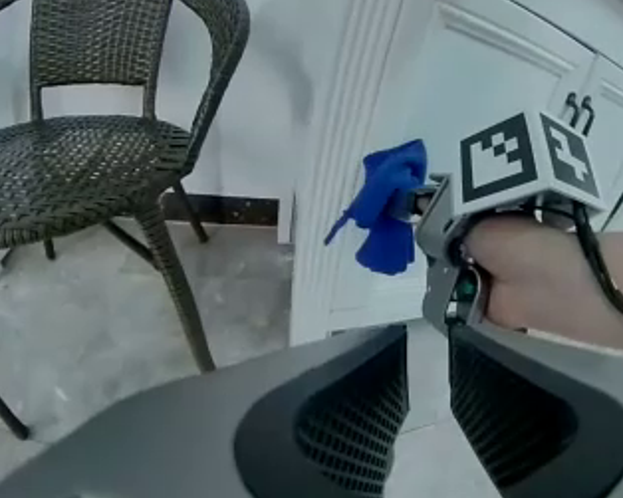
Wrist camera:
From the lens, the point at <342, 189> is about 0.323 m away.
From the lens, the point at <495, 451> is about 0.083 m away.
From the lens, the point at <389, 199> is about 0.281 m away.
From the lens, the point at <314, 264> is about 0.390 m away.
